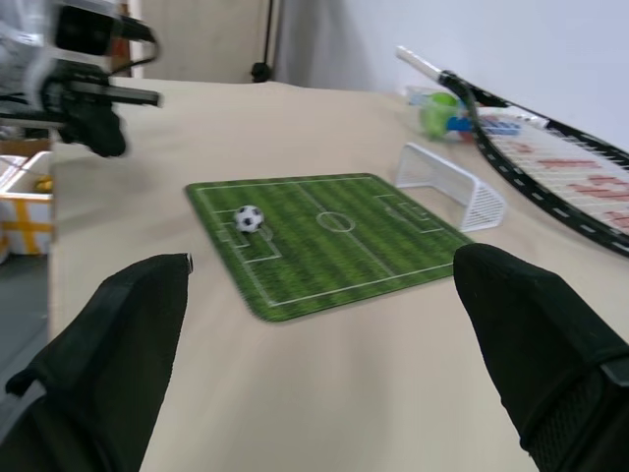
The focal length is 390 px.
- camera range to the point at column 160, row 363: 8.1 centimetres
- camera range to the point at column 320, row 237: 32.9 centimetres
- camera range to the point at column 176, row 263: 8.5 centimetres
